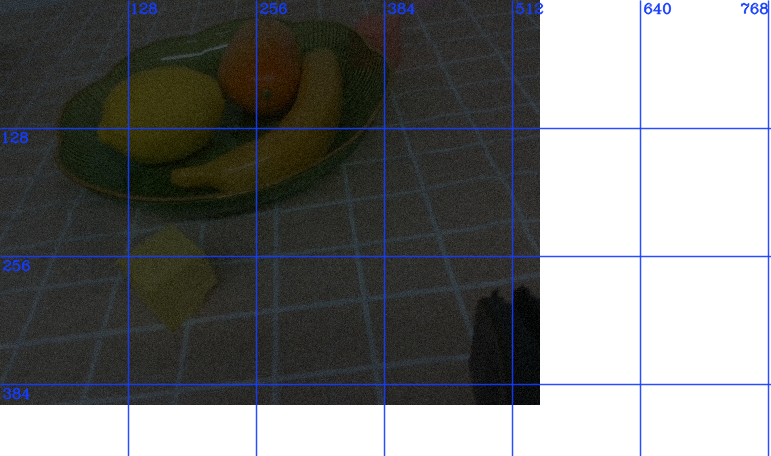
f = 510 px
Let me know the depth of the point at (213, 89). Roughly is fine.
36 centimetres.
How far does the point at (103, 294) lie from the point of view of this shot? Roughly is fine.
31 centimetres.
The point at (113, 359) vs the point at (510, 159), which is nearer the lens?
The point at (113, 359).
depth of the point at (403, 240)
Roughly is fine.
29 centimetres.
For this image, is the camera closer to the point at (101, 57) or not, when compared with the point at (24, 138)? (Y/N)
N.
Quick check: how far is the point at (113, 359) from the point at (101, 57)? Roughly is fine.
40 centimetres.
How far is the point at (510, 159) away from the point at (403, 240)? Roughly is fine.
10 centimetres.
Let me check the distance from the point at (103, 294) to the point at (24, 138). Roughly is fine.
23 centimetres.
